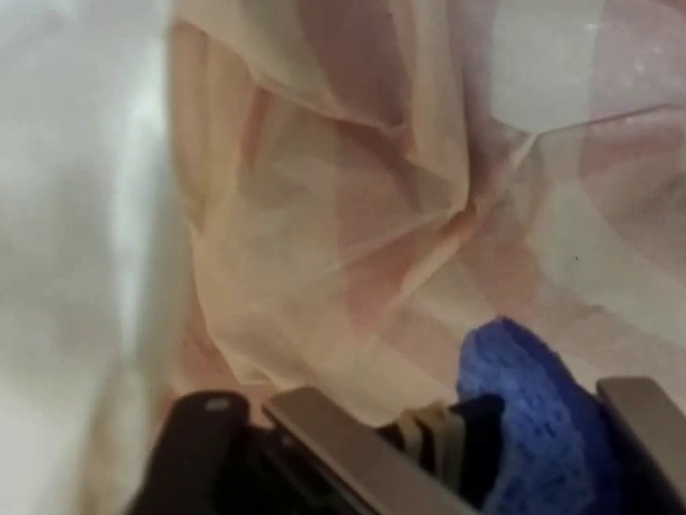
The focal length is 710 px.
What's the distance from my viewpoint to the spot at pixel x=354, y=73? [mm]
181 millimetres
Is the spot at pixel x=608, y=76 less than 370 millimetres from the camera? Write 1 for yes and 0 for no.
1
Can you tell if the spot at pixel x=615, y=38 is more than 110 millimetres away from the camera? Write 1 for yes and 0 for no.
1
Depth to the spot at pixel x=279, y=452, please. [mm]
111 millimetres
